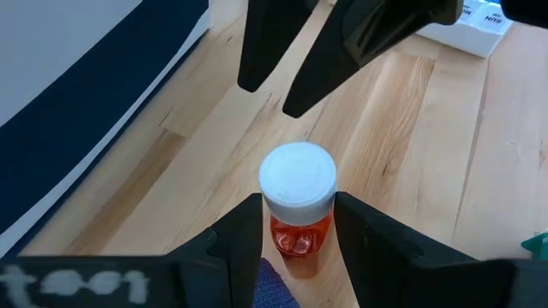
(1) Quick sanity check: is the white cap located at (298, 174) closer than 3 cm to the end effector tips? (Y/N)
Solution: Y.
